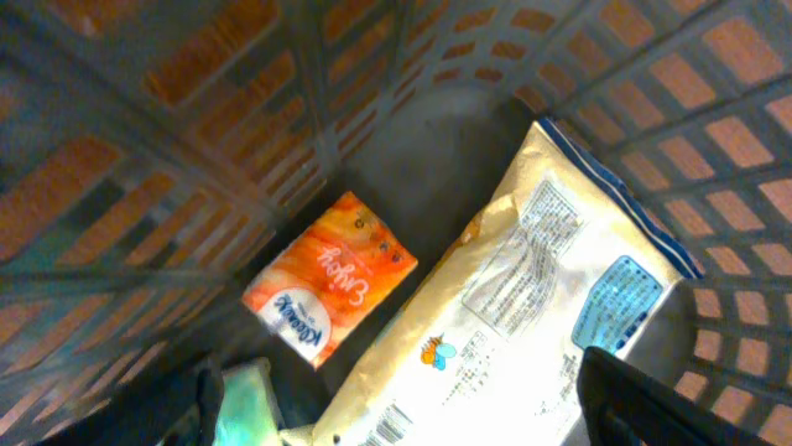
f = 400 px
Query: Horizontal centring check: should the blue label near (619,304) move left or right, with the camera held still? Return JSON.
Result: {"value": "left"}
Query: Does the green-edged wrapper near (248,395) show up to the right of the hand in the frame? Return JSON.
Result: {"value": false}
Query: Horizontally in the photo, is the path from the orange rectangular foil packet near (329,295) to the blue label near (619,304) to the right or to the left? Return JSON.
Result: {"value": "right"}
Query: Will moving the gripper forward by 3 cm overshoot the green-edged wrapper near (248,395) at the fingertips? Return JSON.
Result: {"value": false}
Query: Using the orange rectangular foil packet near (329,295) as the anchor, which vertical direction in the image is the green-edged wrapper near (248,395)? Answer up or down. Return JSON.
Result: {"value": "down"}
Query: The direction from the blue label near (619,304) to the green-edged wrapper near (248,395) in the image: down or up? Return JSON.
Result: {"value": "down"}
